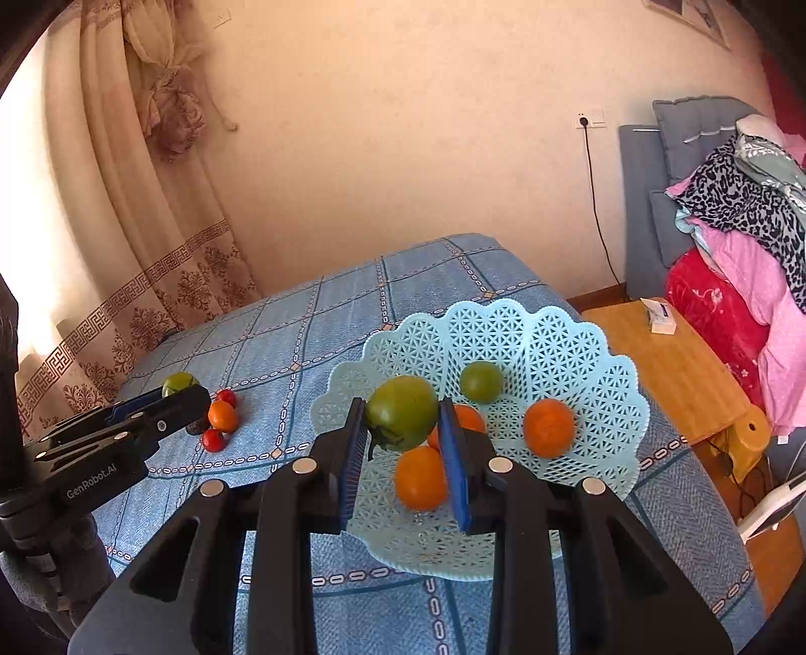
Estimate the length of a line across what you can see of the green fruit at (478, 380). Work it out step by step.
Physical size ≈ 3.3 cm
Edges: (460, 376), (502, 387)
Size in pixels = √((502 - 460)² + (387 - 376)²) = 43 px
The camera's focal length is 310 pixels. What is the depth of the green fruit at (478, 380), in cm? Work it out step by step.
Distance from the camera = focal length · physical size / size in pixels = 310 · 3.3 / 43 = 23.8 cm
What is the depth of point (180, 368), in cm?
45.1
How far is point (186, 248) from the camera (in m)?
0.743
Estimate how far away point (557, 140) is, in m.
0.946
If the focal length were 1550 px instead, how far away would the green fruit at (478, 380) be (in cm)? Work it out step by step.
Distance from the camera = focal length · physical size / size in pixels = 1550 · 3.3 / 43 = 119.0 cm
